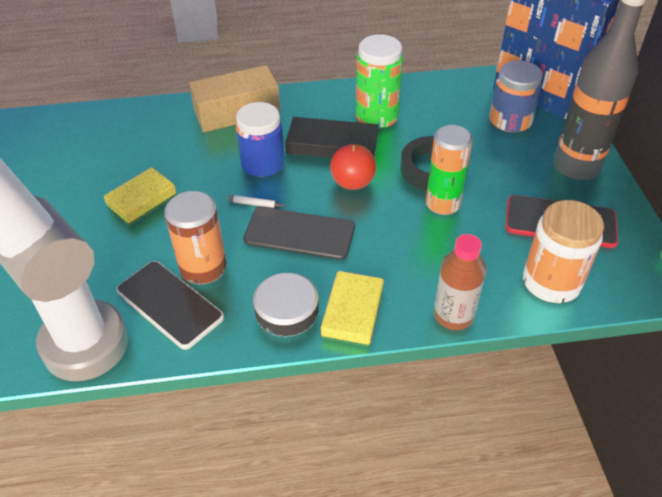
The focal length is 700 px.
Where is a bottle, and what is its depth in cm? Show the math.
Location: (460, 284)
Edges: (439, 277), (482, 286)
Apparent size = √((482 − 439)² + (286 − 277)²) = 44 px
Physical size ≈ 5.3 cm
Distance from the camera = focal length × physical size ÷ apparent size = 700 × 5.3 ÷ 44 = 84.3 cm
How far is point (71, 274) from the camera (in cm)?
75.4
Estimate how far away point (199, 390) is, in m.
1.868
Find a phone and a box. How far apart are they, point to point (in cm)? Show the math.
Phone: at (299, 233), depth ≈ 102.1 cm
Box: at (232, 95), depth ≈ 116.0 cm
Offset in the image plane ≈ 26.0 cm
Depth offset = 116.0 − 102.1 = 13.9 cm
Total distance = √(offset in the image plane² + depth offset²) = √(26.0² + 13.9²) = 29.5 cm
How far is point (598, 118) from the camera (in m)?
1.014
